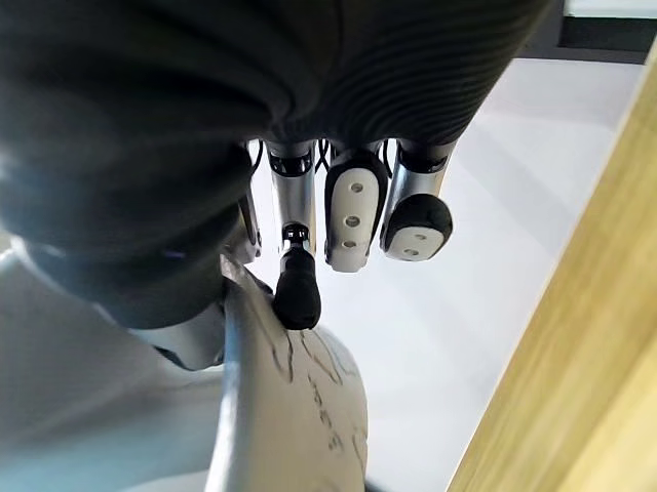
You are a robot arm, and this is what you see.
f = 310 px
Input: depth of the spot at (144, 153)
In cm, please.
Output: It's 4.4 centimeters away.
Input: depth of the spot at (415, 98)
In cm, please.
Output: It's 6.4 centimeters away.
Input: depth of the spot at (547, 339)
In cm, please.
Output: It's 24.5 centimeters away.
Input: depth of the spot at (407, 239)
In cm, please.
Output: It's 11.2 centimeters away.
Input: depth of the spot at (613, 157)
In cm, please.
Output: It's 21.3 centimeters away.
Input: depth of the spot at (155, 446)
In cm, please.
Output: It's 10.1 centimeters away.
